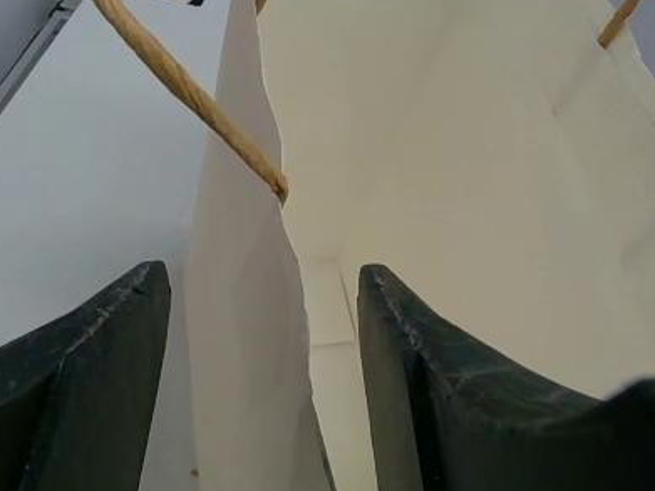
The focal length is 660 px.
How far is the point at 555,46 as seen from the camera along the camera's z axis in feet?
0.873

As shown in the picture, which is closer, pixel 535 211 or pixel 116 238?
pixel 535 211

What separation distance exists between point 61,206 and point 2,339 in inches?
4.52

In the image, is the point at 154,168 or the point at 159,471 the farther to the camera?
the point at 154,168

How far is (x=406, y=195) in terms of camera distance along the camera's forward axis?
388 millimetres

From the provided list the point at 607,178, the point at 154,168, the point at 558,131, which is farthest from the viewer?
the point at 154,168

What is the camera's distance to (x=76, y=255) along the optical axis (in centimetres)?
48.2

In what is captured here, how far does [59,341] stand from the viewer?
0.308 feet

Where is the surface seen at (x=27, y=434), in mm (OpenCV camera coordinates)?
(-33, 21, 71)

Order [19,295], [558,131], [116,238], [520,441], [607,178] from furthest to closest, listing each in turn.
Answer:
[116,238]
[19,295]
[558,131]
[607,178]
[520,441]

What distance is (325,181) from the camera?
0.421 m

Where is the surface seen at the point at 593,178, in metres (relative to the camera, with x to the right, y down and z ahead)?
(0.101, -0.026, 0.255)

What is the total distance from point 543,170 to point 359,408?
23.6cm

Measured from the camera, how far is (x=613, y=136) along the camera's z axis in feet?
0.797

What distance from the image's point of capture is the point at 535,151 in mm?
285

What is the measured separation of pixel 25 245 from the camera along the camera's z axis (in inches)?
18.81

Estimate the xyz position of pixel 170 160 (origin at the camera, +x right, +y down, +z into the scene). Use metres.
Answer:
(-0.133, -0.072, 0.547)

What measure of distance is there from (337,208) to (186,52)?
0.279 metres

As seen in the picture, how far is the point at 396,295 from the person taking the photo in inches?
4.74

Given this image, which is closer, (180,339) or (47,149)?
(180,339)

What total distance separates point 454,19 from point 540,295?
13.7 centimetres

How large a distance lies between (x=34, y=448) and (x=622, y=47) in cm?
23.3
